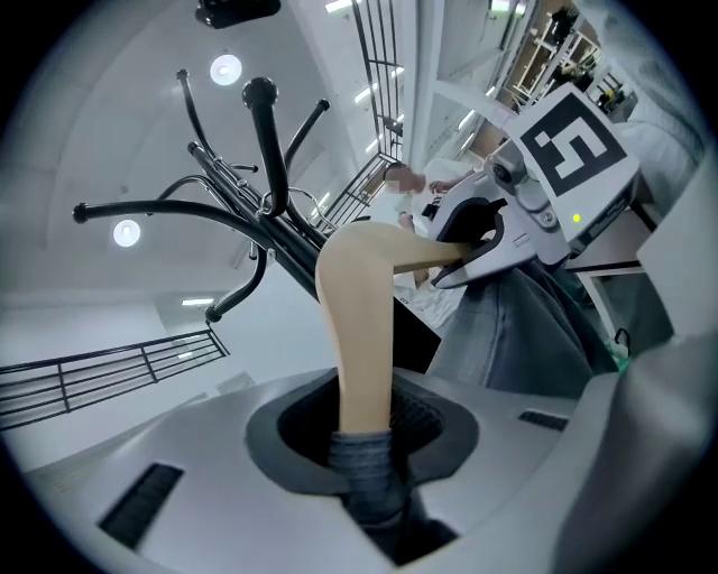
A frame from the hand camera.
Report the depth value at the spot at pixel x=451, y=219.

About 15.1 cm.

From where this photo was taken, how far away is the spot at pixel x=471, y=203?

About 13.1 cm.

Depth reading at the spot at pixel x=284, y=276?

About 270.7 cm.

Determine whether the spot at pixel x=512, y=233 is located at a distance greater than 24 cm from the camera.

Nope.

